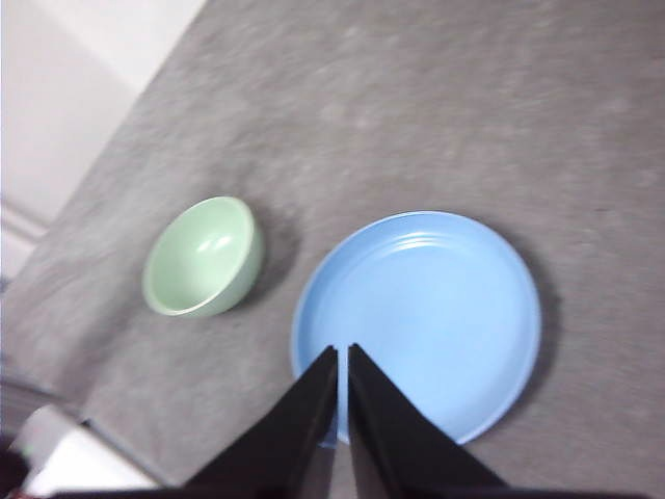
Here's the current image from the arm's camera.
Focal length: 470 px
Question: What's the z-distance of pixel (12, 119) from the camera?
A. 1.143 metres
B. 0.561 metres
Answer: A.

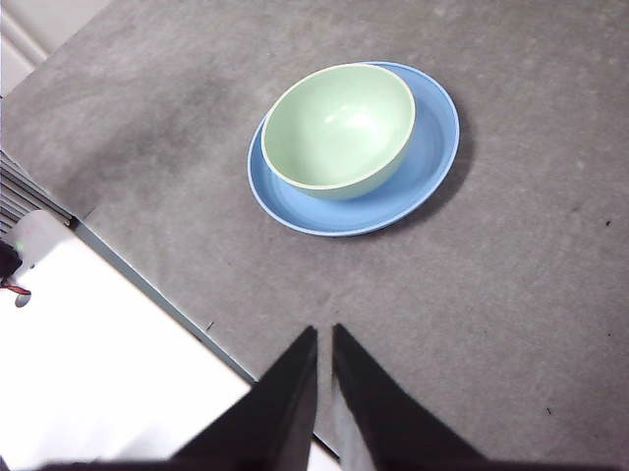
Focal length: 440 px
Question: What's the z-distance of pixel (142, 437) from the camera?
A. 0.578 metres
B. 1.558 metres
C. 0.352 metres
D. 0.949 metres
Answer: C.

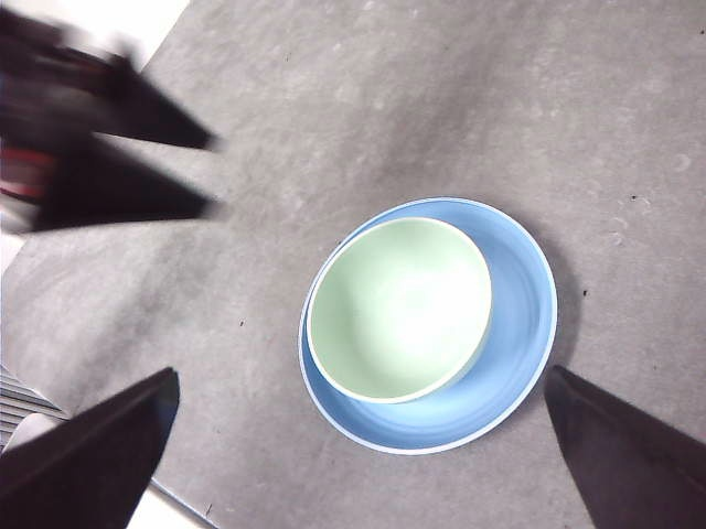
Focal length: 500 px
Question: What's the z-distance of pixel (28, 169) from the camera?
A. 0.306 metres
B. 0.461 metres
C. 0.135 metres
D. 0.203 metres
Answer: D.

